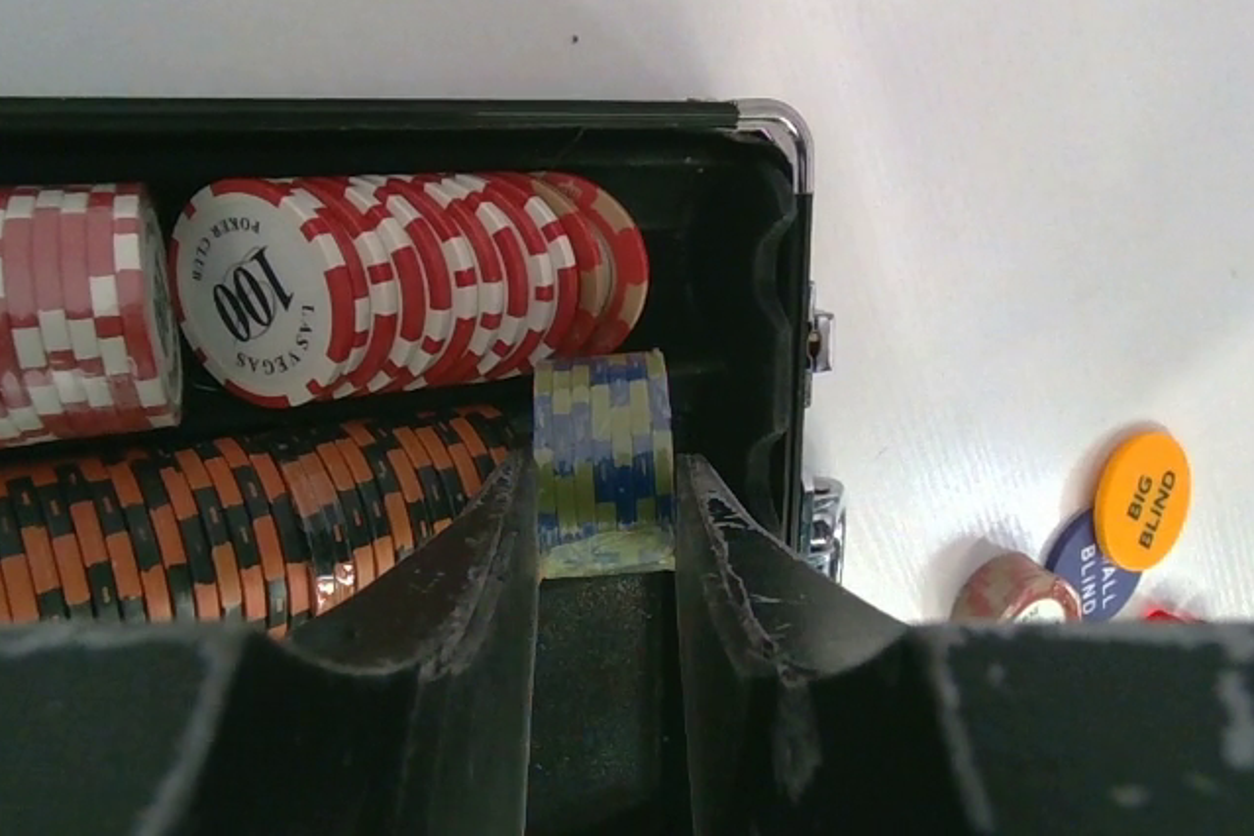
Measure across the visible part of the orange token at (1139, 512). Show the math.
Physical span ≈ 4.9 cm
Edges: (1127, 570), (1158, 430)
Span in pixels = √((1158 - 1127)² + (570 - 430)²) = 143 px
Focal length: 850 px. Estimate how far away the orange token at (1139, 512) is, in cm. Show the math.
Distance from the camera = focal length · physical span / span in pixels = 850 · 4.9 / 143 = 29.1 cm
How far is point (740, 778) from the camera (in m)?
0.065
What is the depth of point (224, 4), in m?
0.154
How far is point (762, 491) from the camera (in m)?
0.185
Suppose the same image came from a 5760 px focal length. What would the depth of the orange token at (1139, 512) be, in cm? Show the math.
Distance from the camera = focal length · physical span / span in pixels = 5760 · 4.9 / 143 = 197.4 cm
